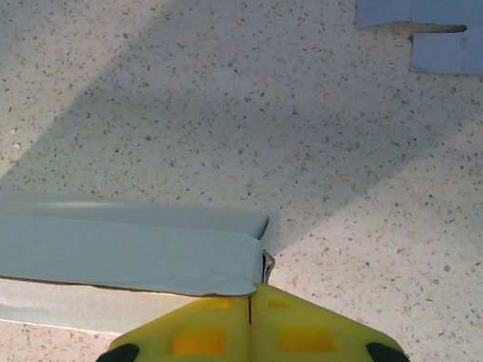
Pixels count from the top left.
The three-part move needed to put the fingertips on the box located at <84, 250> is 5 centimetres to the left, 0 centimetres up and 2 centimetres forward.
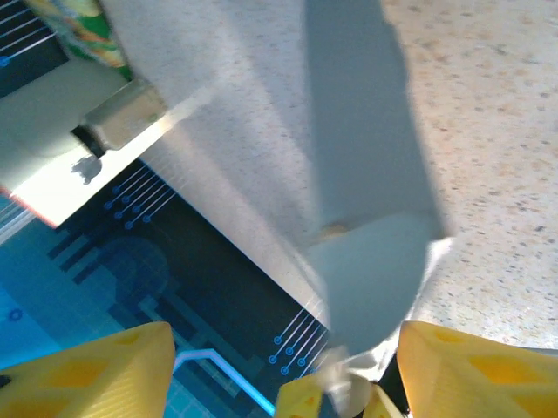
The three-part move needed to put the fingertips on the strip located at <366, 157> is 6 centimetres to the right, 0 centimetres up and 16 centimetres forward.
